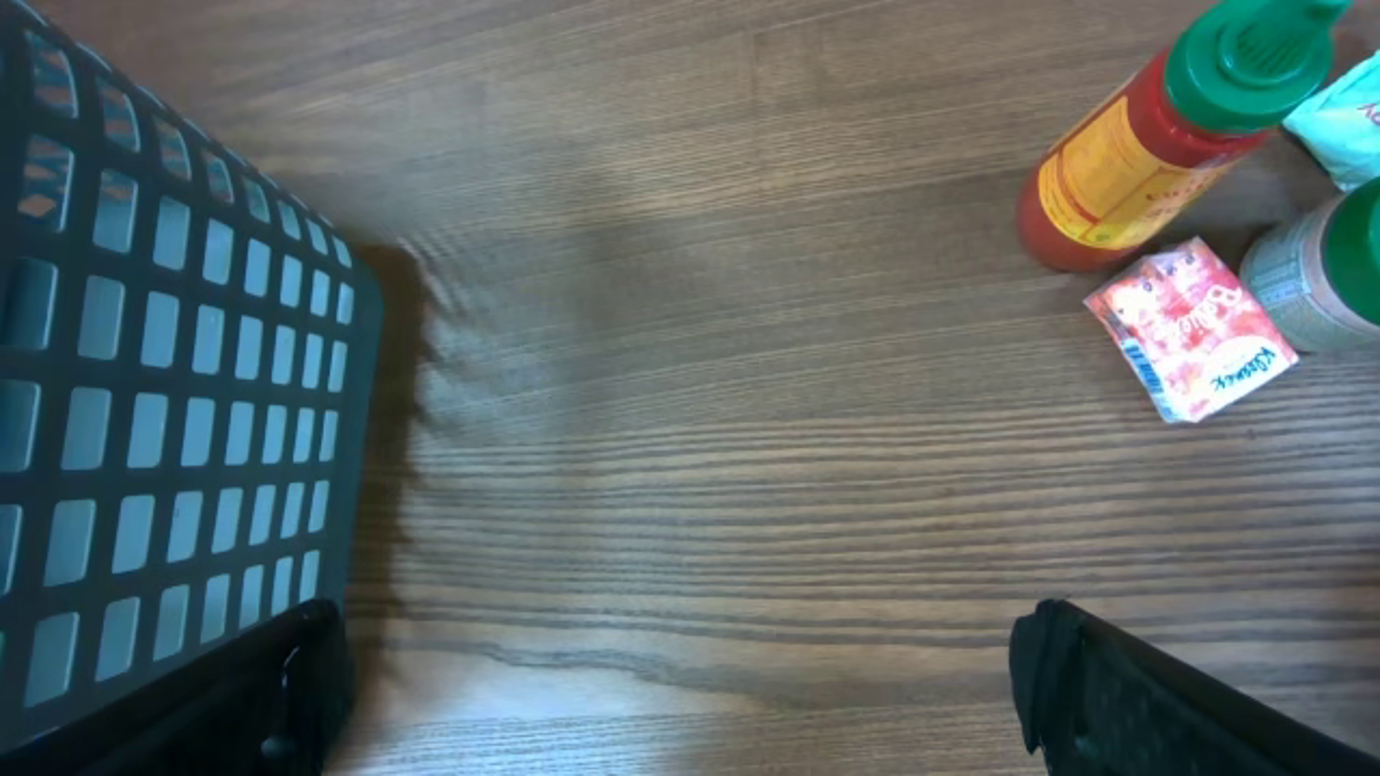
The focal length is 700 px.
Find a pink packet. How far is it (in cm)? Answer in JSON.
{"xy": [1195, 326], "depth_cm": 32.2}
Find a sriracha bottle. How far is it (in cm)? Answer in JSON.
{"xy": [1152, 130], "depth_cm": 23.6}
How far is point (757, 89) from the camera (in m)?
0.398
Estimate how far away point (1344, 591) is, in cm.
32.6
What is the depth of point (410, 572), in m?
0.402
